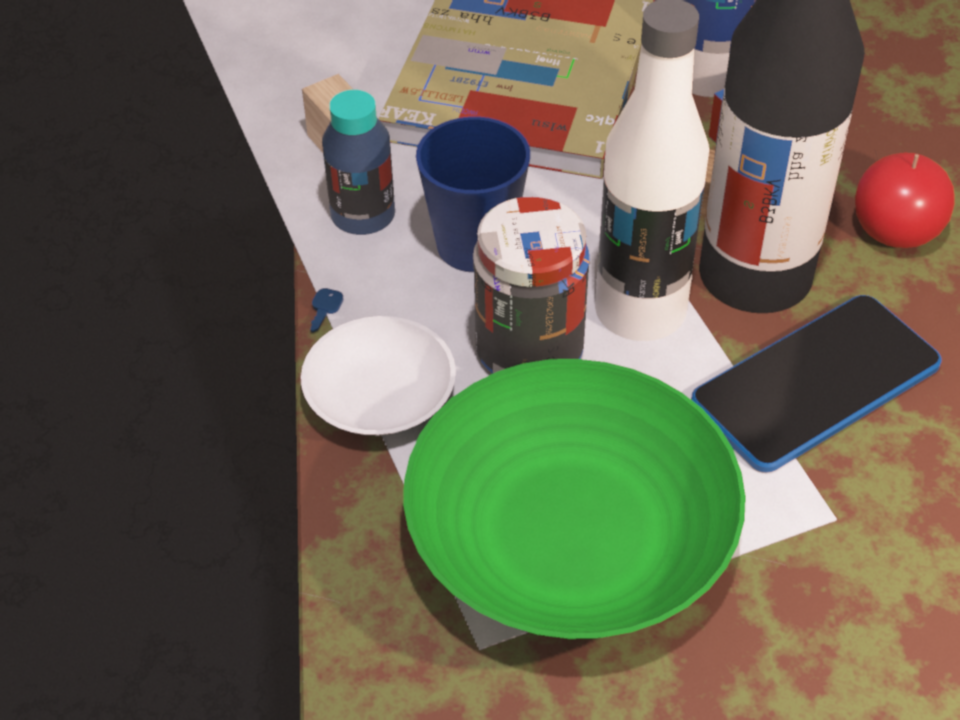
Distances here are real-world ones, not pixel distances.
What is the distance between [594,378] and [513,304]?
69mm

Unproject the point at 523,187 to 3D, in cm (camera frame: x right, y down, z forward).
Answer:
(2.8, -11.1, 96.1)

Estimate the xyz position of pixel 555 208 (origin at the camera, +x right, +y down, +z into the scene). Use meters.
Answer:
(0.045, -0.090, 0.890)

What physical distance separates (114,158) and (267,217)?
0.262 metres

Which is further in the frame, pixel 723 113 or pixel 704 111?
pixel 704 111

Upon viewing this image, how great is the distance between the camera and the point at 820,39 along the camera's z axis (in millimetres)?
823

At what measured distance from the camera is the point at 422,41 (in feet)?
3.714

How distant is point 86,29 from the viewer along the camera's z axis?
234.0cm

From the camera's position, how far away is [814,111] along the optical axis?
848mm

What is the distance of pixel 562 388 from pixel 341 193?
21.6cm

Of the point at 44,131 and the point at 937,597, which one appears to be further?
the point at 44,131

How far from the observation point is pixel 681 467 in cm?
87.4

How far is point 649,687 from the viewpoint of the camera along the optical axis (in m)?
0.801

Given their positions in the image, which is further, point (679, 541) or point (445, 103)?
point (445, 103)

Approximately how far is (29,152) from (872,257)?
1.482 meters

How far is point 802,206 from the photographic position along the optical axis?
906mm

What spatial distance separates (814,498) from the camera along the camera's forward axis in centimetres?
87.8
